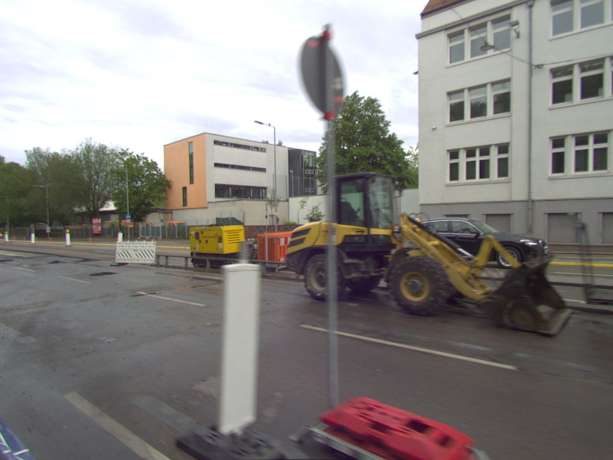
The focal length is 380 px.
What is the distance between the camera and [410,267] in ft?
22.1

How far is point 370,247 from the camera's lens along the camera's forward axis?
769cm

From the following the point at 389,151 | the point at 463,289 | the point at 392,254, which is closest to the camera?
the point at 463,289

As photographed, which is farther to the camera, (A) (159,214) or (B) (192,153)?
(A) (159,214)

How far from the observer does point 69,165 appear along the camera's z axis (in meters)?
65.6

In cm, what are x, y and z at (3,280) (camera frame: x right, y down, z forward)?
(-996, 162, 1224)

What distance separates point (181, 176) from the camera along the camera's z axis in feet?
187

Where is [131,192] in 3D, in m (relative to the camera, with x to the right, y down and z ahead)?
(-25.98, -5.41, 55.86)

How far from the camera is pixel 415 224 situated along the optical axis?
779 centimetres

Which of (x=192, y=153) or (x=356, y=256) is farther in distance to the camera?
(x=192, y=153)

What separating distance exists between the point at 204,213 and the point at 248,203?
8.72 metres

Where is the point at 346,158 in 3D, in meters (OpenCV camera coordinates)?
(4.76, -8.28, 46.12)

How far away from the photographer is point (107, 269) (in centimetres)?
1532

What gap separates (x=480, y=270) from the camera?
267 inches

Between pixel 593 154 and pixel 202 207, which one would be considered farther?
pixel 202 207

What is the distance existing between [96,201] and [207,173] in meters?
26.1

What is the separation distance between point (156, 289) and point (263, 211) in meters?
40.3

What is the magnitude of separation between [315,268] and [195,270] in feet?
25.5

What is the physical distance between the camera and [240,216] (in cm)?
4774

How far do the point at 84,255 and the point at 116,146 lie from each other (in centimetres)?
5277

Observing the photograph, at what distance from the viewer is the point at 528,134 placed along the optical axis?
889 inches

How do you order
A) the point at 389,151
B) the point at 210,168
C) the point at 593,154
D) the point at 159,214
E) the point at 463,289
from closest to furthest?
the point at 463,289 → the point at 593,154 → the point at 389,151 → the point at 210,168 → the point at 159,214

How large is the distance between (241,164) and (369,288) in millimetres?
50714
